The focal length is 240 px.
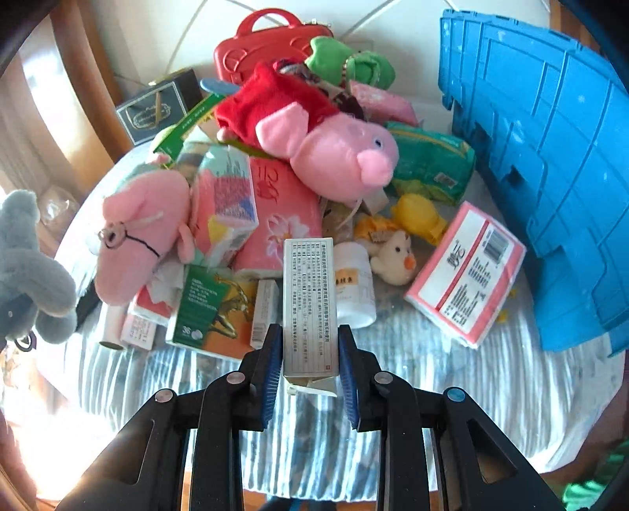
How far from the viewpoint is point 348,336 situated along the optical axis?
10.3cm

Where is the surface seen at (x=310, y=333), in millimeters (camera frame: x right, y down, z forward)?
(-1, 30, 109)

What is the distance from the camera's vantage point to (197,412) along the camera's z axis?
0.061 m

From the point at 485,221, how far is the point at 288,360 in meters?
0.210

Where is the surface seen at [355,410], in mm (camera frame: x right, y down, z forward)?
(14, 47, 68)

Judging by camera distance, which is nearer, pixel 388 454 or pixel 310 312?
pixel 388 454

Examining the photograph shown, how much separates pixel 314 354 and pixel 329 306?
0.079 ft

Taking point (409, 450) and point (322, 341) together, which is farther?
point (322, 341)

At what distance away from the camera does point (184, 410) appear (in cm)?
6.0

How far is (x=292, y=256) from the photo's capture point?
0.128m

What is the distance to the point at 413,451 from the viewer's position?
0.043m

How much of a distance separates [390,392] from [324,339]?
0.045m

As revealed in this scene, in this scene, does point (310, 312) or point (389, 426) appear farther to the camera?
point (310, 312)

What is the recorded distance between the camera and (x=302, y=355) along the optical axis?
0.346ft

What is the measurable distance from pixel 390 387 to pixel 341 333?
0.131 feet

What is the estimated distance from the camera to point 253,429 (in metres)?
0.064

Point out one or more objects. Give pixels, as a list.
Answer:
- green packet (432, 165)
- white bottle (354, 287)
- blue crate (550, 177)
- round table (394, 353)
- pink-and-white carton (468, 275)

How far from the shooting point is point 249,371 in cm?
8.2
